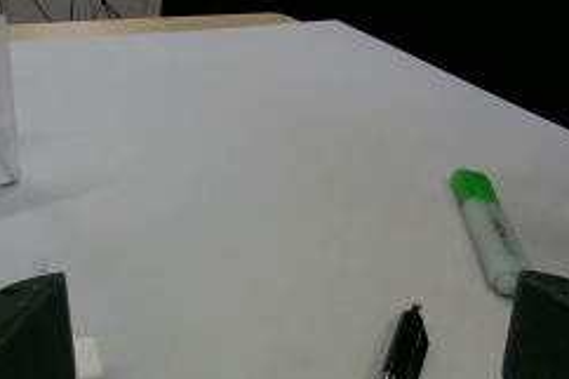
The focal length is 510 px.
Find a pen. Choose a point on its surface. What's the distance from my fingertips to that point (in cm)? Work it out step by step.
Where the fingertips would meet: at (292, 293), depth ≈ 11.4 cm
Pen: at (499, 250), depth ≈ 28.4 cm
Forward = object depth - fingertip depth = 28.4 - 11.4 = 17.0 cm
Right of the fingertips ≈ 13.1 cm
Down from the fingertips ≈ -1.2 cm
Distance = √(forward² + right² + down²) = √(17.0² + 13.1² + (-1.2)²) = 21.5 cm
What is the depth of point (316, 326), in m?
0.232
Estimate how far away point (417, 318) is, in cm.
23.5
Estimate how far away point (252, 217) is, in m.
0.288
